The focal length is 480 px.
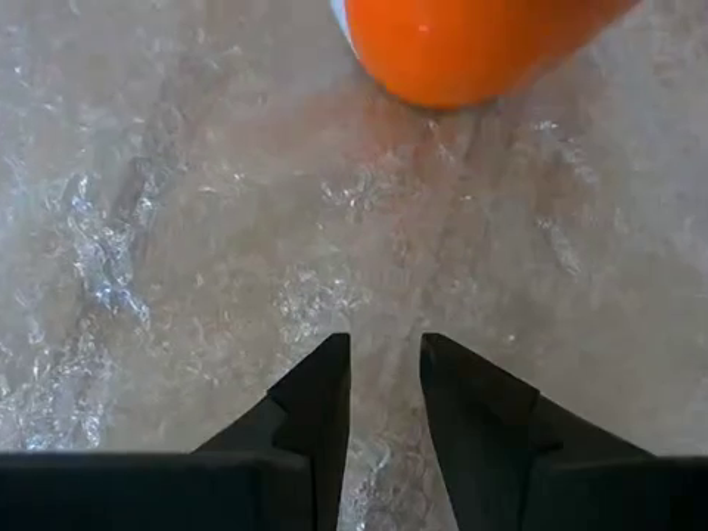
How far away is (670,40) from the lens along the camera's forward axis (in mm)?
166

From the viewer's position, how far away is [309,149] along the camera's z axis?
0.485ft

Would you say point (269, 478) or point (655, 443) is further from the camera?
point (655, 443)

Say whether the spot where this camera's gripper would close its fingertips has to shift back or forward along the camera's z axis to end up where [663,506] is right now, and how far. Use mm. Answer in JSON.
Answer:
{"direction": "back", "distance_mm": 72}

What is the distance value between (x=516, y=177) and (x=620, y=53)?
6.0 centimetres

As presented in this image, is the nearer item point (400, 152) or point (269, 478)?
point (269, 478)

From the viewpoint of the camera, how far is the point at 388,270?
0.479 feet

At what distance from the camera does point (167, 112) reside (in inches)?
5.80

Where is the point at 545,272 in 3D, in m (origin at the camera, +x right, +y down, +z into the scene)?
(0.059, 0.002, 0.149)

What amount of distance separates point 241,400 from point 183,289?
37 mm

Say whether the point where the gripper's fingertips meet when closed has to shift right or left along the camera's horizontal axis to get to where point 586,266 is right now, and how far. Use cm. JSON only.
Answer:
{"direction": "right", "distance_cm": 6.5}

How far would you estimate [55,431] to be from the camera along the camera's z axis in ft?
0.434

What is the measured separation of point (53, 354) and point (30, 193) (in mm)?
49

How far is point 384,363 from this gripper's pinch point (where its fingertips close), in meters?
0.035

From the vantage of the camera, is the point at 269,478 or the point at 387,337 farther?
the point at 387,337

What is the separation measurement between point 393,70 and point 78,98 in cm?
9.8

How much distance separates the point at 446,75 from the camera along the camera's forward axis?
12.7 cm

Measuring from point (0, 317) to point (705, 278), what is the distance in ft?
0.709

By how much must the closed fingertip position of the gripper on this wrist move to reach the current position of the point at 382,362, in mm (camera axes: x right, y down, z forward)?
(1, 9, 34)

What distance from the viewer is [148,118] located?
0.482 feet

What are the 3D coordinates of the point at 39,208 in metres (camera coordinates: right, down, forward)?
(-0.093, -0.017, 0.138)

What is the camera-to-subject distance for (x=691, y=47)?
0.167 m

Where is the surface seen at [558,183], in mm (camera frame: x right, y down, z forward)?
(66, -26, 155)

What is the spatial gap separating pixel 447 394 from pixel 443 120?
3.86 inches

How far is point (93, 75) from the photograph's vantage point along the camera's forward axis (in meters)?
0.148
